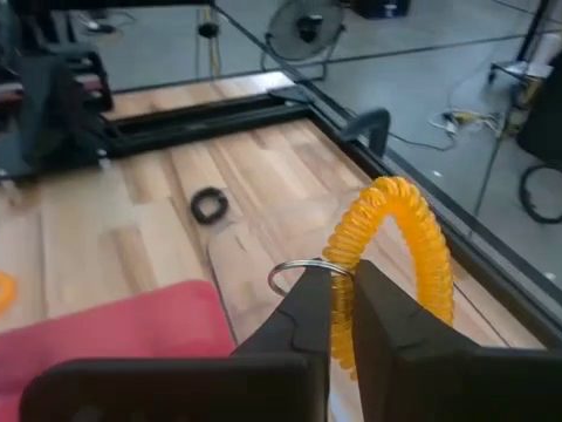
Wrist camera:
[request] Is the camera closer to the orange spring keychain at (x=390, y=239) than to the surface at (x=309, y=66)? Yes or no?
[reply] Yes.
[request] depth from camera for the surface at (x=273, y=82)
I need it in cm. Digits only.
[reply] 70.0
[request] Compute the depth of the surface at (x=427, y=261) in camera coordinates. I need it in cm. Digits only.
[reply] 11.0
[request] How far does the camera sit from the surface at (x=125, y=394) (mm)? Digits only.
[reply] 37
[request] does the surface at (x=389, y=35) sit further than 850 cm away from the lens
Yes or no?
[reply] No.
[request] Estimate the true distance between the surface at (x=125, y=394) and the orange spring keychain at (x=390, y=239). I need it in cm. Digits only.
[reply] 41.4
